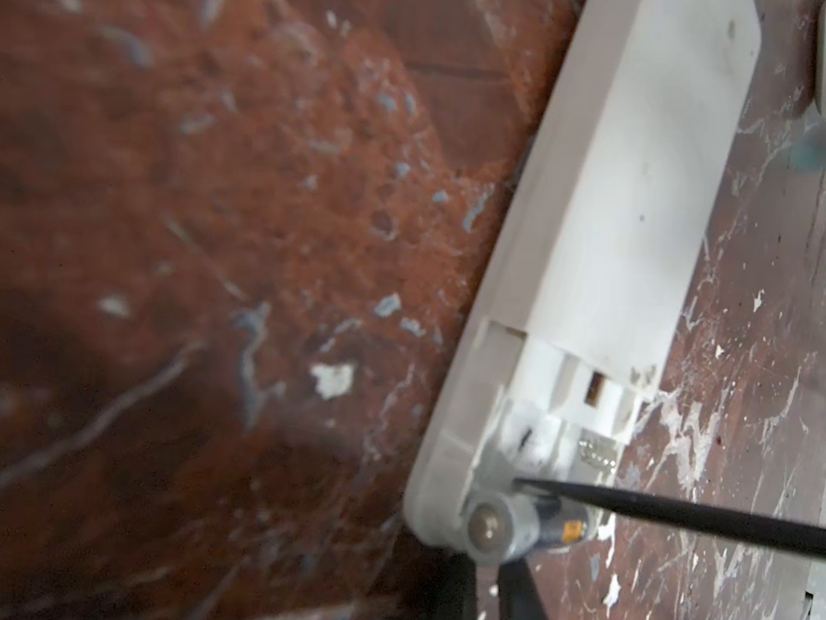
### Rotate the picture 90 degrees anticlockwise: which edge, top or bottom, is the remote control now closer to? Answer in JSON.
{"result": "top"}

### With pixel columns counted from the left edge, is the remote control's column minus the centre column negative or positive? Answer in JSON.
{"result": "positive"}

